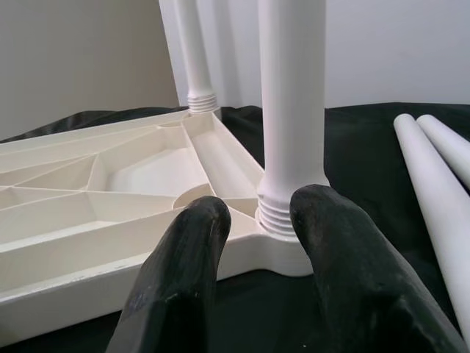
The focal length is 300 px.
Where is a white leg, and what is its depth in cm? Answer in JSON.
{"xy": [292, 23], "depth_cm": 13.7}
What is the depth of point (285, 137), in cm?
16.0
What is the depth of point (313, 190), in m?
0.09
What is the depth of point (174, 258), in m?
0.06
